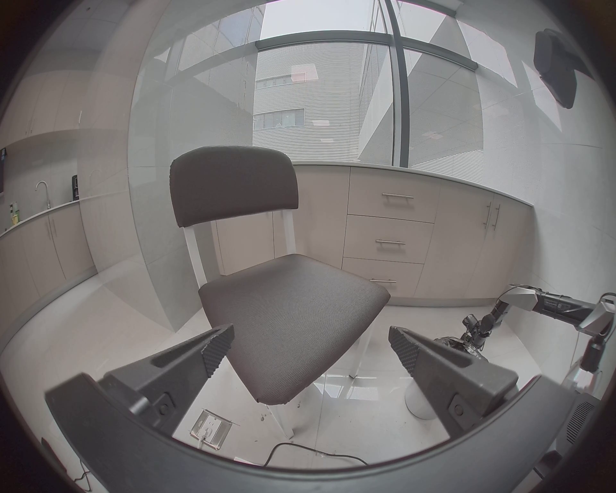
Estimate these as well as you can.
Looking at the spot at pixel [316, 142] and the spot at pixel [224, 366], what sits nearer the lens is the spot at pixel [224, 366].
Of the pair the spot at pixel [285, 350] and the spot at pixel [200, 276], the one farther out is the spot at pixel [200, 276].
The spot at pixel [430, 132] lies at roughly 0.881 m from the camera.
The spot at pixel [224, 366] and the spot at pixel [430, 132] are 1.863 m apart.
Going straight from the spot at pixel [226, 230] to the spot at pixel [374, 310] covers 0.891 m.
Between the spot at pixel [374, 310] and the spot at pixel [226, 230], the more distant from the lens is the spot at pixel [226, 230].
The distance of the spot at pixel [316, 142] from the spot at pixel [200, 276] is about 1.188 m.
